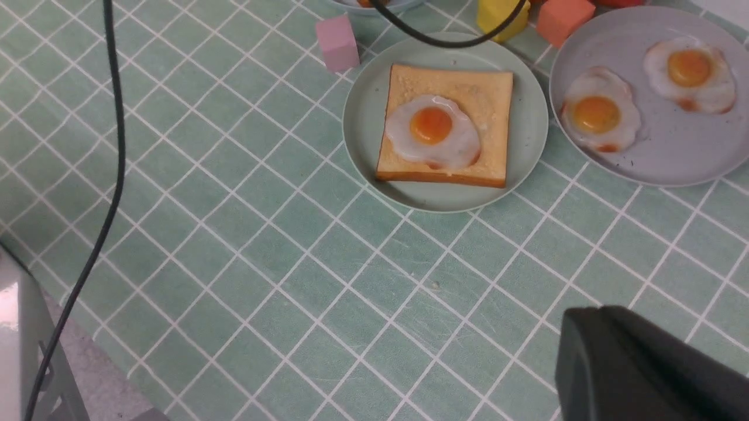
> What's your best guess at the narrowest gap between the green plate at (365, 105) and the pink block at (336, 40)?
~1.5 centimetres
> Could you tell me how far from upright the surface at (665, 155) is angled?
~89 degrees
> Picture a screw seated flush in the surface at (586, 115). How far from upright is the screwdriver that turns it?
~11 degrees
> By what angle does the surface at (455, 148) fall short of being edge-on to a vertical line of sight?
~86 degrees
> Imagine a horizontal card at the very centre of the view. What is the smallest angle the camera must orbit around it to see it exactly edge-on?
~68 degrees
